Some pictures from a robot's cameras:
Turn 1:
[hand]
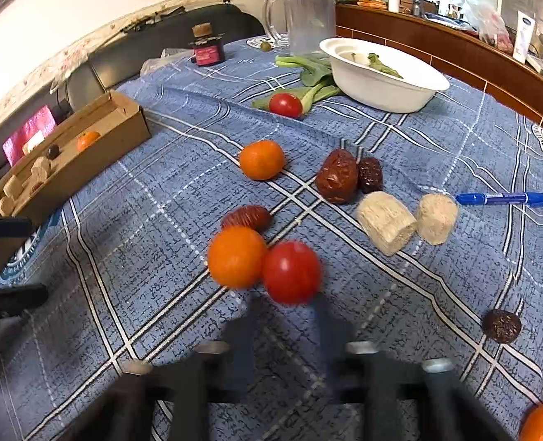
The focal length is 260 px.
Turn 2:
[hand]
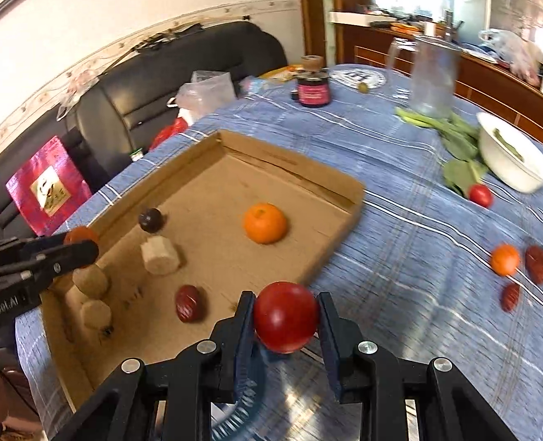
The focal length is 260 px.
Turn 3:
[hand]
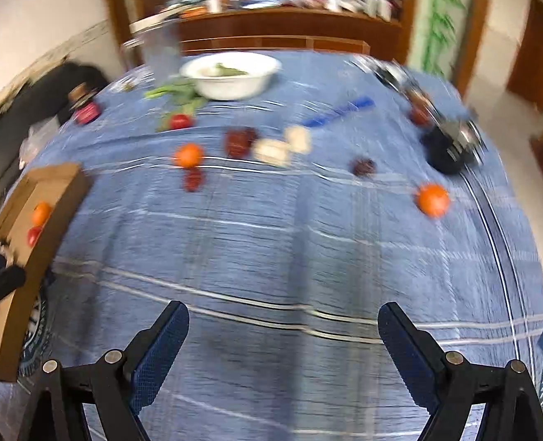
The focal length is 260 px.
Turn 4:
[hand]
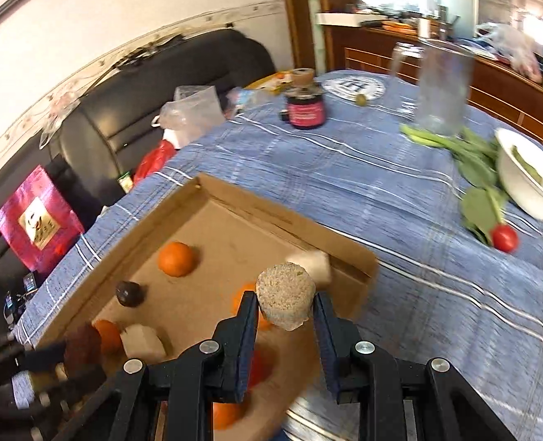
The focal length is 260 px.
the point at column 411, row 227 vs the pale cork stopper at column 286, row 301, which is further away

I think the point at column 411, row 227.

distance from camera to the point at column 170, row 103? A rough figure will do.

653 mm or so.

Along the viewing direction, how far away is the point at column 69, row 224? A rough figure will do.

720 mm or so.

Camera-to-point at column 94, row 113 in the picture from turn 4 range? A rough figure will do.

I'd estimate 773 mm.

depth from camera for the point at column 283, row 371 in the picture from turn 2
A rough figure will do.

It's roughly 155 mm from the lens.

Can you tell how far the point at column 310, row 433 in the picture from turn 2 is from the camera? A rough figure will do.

Its depth is about 121 mm.

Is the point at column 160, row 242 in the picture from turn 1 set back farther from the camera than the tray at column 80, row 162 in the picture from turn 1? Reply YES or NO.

NO

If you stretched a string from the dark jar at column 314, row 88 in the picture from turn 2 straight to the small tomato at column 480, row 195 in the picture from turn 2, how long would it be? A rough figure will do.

I get 300 mm.

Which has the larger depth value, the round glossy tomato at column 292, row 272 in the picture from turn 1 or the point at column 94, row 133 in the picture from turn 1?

The point at column 94, row 133 in the picture from turn 1 is deeper.

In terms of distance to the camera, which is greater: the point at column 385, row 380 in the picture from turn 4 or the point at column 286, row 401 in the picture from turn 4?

The point at column 286, row 401 in the picture from turn 4 sits farther back.

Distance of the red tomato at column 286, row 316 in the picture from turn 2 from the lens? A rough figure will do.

It's 95 mm away.

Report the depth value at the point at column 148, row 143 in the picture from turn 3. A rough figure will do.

327 mm from the camera.

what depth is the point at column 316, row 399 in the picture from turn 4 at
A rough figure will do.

The point at column 316, row 399 in the picture from turn 4 sits about 140 mm away.

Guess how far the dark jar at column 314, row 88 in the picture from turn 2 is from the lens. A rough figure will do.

Its depth is about 378 mm.

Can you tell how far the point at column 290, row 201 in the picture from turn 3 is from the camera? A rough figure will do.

Roughly 245 mm.

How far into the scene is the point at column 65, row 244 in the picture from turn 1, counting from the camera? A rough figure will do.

172 mm from the camera.

